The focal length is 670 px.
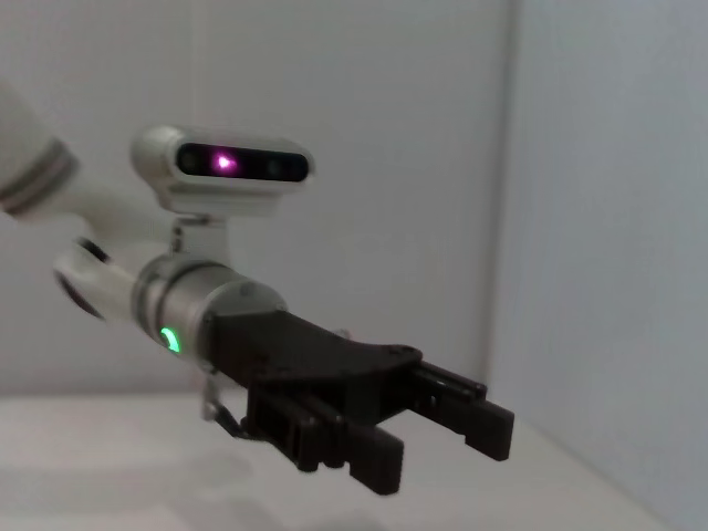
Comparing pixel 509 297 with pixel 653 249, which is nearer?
pixel 653 249

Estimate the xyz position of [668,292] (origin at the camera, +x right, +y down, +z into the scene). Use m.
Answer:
(0.257, 0.021, 0.567)

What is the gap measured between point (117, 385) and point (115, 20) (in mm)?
402

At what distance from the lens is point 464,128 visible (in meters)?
0.845

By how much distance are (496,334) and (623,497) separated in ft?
0.950

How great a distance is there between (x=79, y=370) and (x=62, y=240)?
0.150 m

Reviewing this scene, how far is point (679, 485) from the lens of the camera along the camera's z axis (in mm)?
560

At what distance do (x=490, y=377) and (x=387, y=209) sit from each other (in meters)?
0.255

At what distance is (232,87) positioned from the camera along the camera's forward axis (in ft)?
2.460

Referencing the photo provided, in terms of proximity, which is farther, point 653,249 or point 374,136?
point 374,136

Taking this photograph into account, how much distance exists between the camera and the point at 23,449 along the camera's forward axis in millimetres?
634

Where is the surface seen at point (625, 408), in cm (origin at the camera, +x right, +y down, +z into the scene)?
(24.6, 13.2, 62.9)

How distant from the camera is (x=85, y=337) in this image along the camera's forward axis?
76.1cm

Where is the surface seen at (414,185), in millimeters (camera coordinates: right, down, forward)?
(66, -103, 841)

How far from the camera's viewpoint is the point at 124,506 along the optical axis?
0.557 m

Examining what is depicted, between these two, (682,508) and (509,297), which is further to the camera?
(509,297)

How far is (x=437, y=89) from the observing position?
824 mm

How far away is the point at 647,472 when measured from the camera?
0.601 metres

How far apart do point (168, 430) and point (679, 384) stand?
48.5 centimetres

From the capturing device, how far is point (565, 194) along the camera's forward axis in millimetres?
711

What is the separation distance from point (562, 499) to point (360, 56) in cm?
52.3
